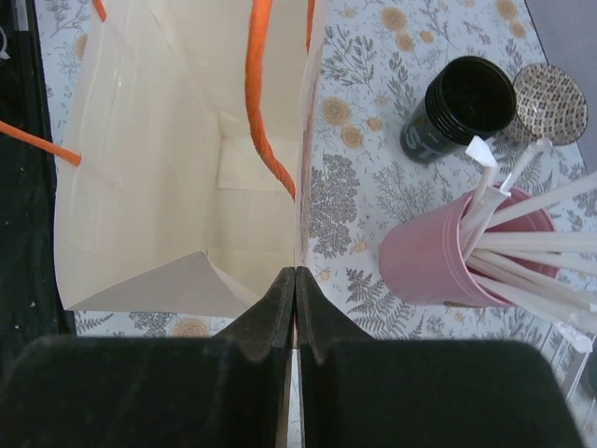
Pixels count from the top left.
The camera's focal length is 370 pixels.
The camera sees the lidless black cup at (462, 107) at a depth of 43.9 centimeters.
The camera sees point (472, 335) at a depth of 45.2 centimeters.
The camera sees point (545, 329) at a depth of 47.3 centimeters.
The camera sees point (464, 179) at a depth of 49.5 centimeters.
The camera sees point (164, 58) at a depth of 25.1 centimeters.
